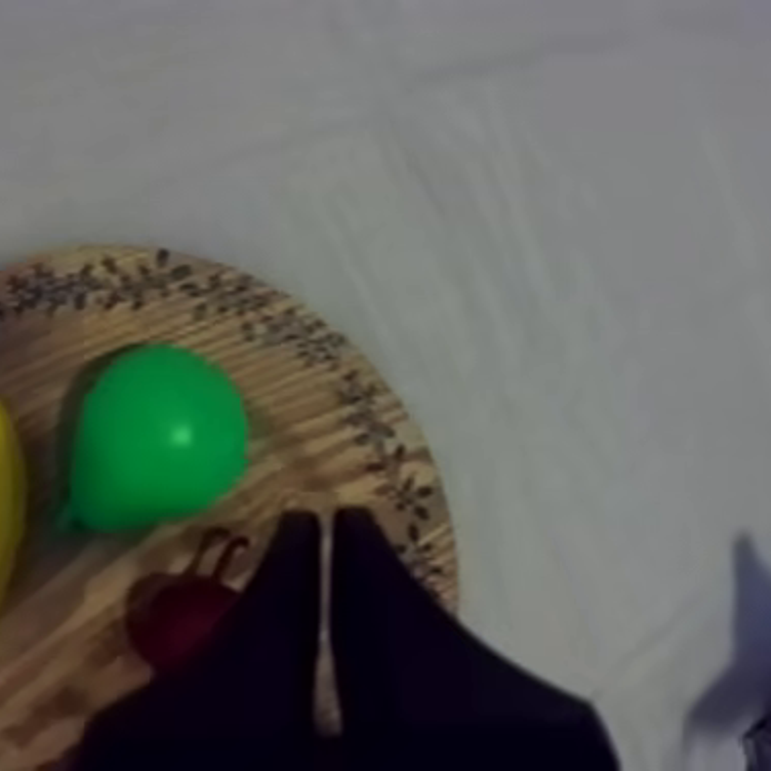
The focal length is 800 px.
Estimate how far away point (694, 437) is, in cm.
45.5
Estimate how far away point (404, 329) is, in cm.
40.7
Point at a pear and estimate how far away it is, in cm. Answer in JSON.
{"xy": [152, 435], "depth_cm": 30.2}
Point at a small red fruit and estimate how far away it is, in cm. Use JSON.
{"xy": [173, 618], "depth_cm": 31.9}
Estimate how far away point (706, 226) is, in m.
0.479
